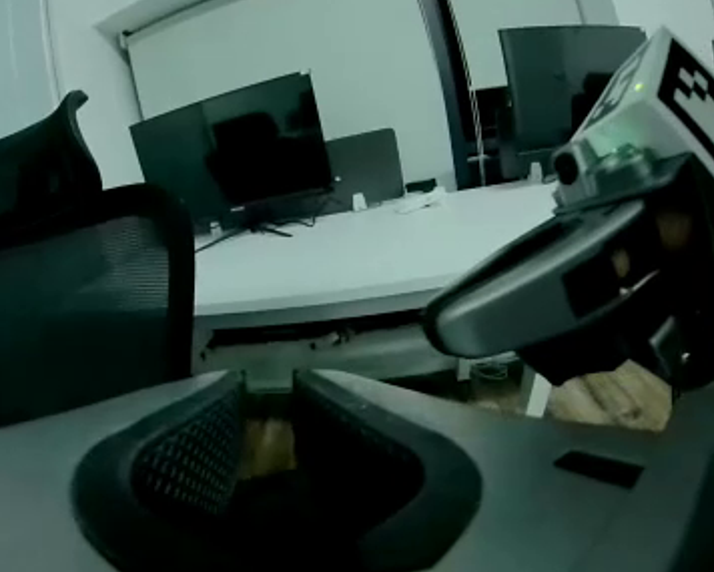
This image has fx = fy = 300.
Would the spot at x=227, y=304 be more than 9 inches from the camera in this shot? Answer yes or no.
Yes.
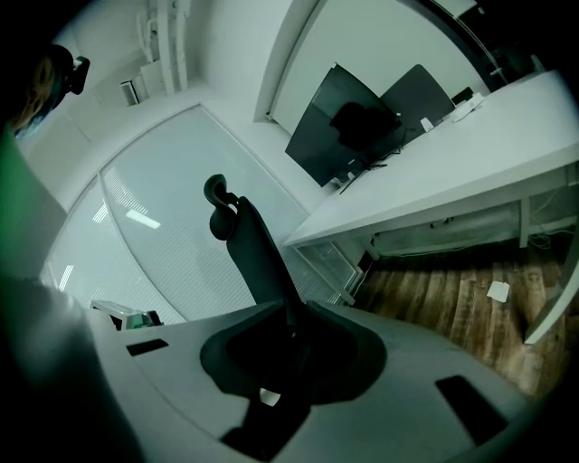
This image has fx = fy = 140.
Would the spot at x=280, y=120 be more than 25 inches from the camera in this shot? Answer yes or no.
Yes.
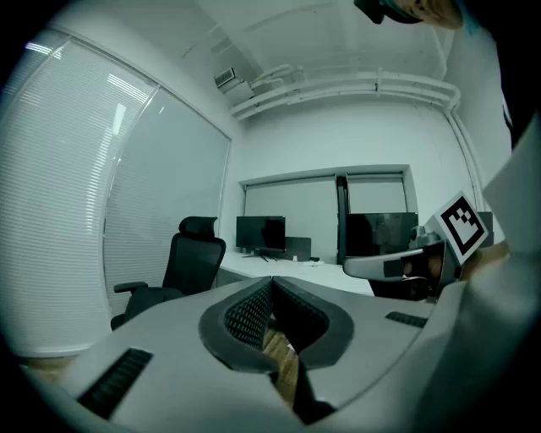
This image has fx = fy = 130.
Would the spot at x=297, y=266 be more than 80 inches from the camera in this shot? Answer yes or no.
No.
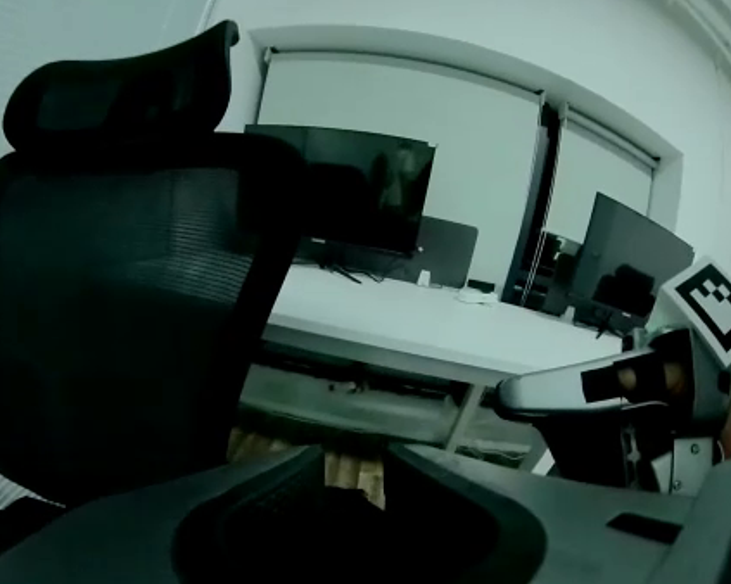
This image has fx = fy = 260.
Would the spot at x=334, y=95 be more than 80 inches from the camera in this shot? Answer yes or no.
No.
